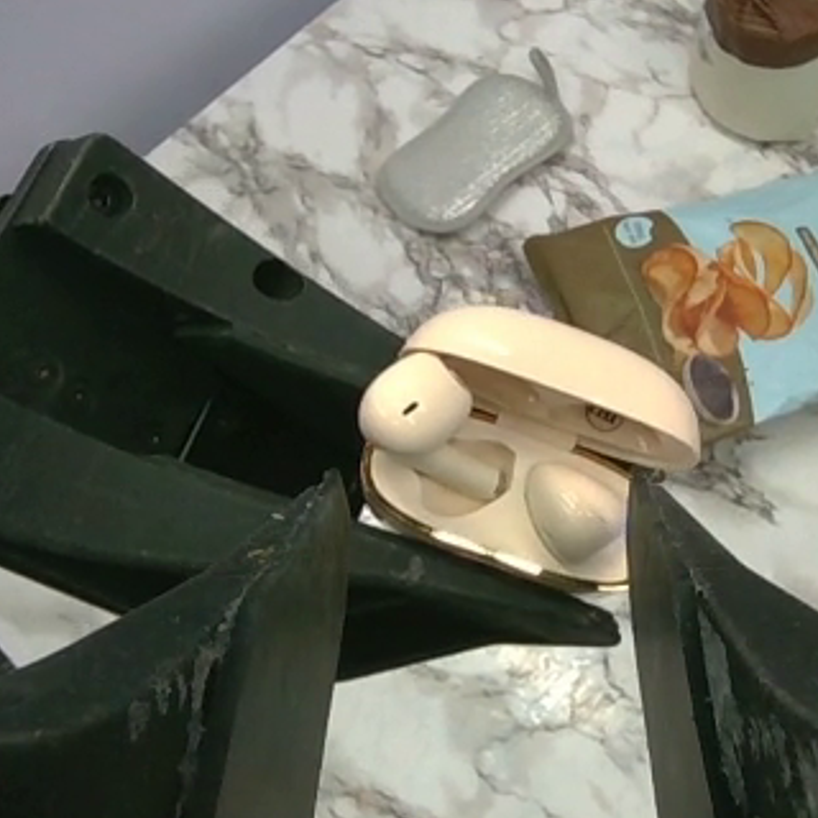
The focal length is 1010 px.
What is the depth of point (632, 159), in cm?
76.0
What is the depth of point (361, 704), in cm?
59.3
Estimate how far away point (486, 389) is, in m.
0.172
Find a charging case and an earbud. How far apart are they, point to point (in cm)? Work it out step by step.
Charging case: pixel (561, 397), depth ~ 16.5 cm
Earbud: pixel (412, 410), depth ~ 16.0 cm
Gap in the image plane ~ 2.4 cm
Depth gap = 16.5 - 16.0 = 0.5 cm
Total distance = sqrt(gap in the image plane**2 + depth gap**2) = sqrt(2.4**2 + 0.5**2) = 2.5 cm
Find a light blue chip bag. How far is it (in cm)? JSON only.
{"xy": [783, 295], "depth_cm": 64.2}
